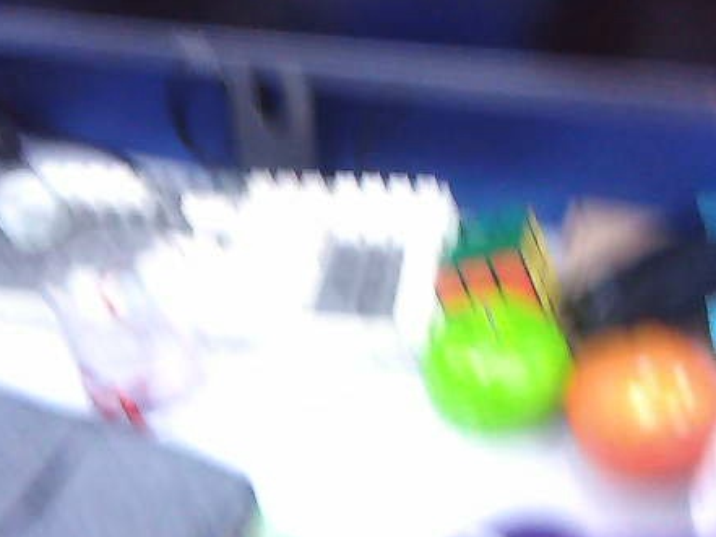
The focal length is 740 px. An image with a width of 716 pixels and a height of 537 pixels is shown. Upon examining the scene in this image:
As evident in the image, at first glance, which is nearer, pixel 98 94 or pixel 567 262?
pixel 567 262

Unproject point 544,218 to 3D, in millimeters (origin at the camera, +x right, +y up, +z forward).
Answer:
(144, 38, 585)

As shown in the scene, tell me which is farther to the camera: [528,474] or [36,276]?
[36,276]

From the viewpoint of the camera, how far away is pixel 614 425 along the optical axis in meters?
0.356

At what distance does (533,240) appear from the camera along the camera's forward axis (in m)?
0.454

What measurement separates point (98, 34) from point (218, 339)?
0.668ft

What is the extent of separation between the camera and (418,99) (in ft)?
1.833

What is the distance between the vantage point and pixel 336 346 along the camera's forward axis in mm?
480

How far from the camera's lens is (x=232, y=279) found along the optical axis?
0.477 meters

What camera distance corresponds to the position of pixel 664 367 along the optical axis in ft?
1.165

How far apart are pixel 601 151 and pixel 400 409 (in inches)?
9.71

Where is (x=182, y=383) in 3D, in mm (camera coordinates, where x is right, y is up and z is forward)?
(-103, -68, 427)

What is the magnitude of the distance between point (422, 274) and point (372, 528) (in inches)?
6.40

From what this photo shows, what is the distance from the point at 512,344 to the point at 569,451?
0.076 m

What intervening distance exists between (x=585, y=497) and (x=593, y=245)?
20.0 cm

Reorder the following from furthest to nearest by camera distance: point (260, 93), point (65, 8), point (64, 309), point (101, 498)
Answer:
point (260, 93)
point (65, 8)
point (64, 309)
point (101, 498)

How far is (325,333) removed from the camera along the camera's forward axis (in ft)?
1.478

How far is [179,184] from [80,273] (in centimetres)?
10.2

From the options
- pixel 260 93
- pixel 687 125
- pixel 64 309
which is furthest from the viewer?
pixel 260 93

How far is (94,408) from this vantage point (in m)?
0.413

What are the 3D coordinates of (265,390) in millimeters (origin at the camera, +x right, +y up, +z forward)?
(-57, -75, 447)

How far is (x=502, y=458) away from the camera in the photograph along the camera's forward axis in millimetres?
406
